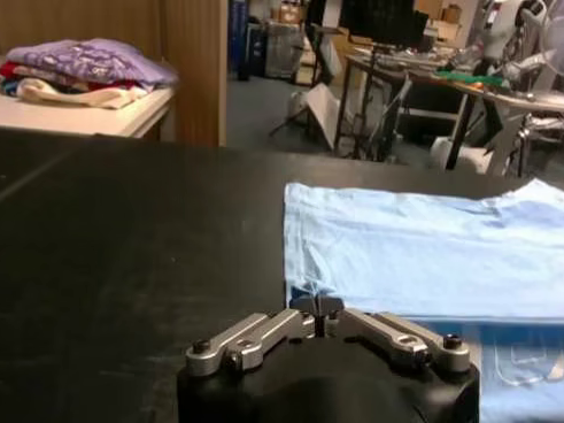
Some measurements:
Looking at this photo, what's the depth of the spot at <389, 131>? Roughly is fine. about 220 cm
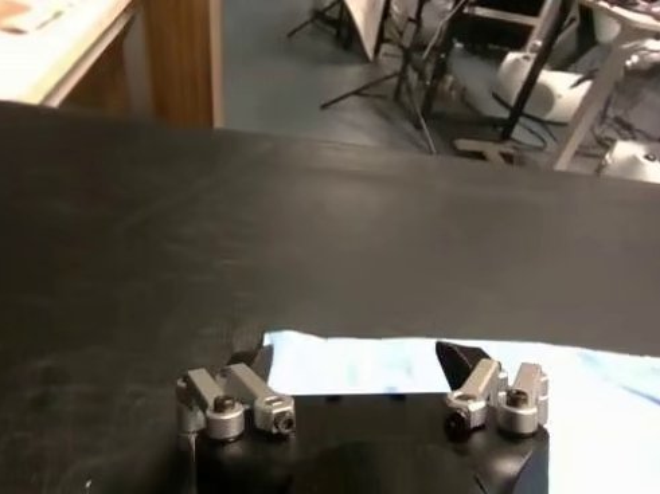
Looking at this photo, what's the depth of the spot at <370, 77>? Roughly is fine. about 267 cm
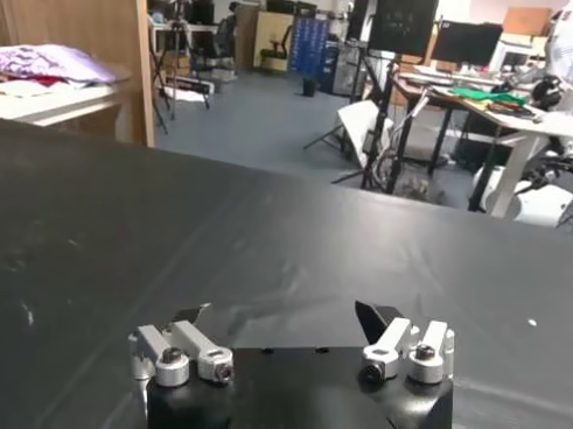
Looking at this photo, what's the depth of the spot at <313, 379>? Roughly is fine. about 15 cm
